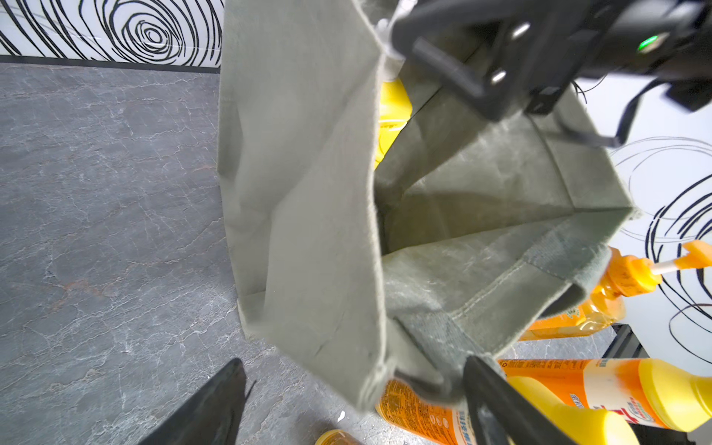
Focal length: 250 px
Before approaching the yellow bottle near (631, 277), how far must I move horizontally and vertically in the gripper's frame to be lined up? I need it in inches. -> Right by 10.5 in and down by 2.4 in.
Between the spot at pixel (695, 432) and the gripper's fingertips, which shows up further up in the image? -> The gripper's fingertips.
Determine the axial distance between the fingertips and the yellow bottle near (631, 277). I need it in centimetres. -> Approx. 12.9 cm.
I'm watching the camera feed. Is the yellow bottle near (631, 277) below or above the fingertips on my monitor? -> Above.
